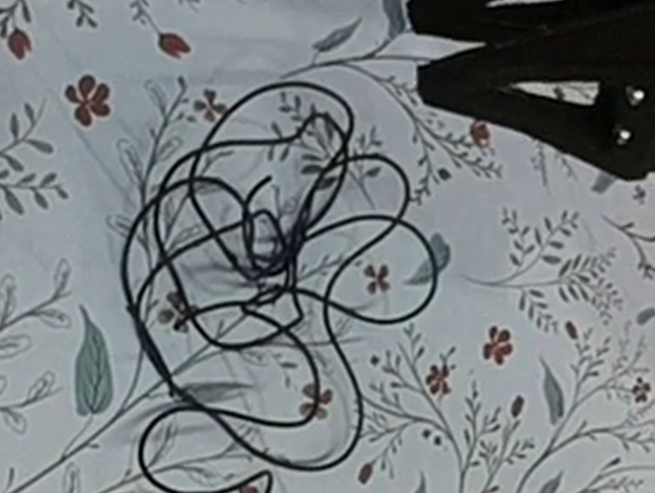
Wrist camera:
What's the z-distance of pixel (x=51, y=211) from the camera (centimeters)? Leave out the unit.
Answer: 25.6
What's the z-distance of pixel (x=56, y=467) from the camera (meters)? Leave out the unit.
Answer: 0.247
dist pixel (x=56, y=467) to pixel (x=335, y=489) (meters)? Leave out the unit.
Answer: 0.106
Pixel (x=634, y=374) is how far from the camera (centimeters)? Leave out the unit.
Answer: 39.4
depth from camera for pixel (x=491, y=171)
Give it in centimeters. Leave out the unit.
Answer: 35.7
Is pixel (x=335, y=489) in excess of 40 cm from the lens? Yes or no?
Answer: No
